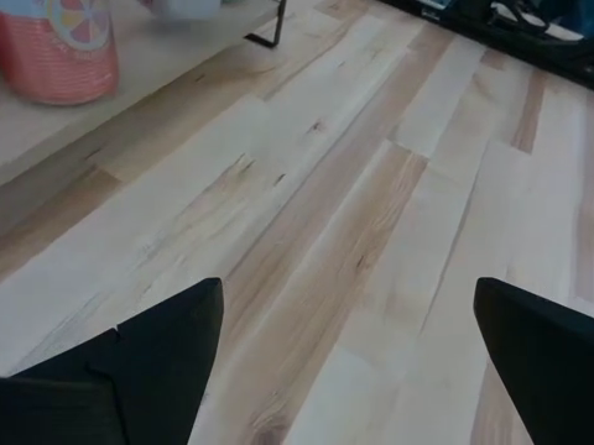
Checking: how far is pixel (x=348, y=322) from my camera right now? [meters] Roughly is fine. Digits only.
0.24
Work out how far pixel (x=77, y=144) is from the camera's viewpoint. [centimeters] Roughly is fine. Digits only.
29
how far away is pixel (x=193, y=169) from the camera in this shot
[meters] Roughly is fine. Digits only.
0.30
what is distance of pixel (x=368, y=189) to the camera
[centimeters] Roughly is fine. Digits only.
32
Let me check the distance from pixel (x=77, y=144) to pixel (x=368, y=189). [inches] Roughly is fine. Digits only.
9
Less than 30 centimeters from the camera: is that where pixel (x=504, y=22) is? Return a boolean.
false
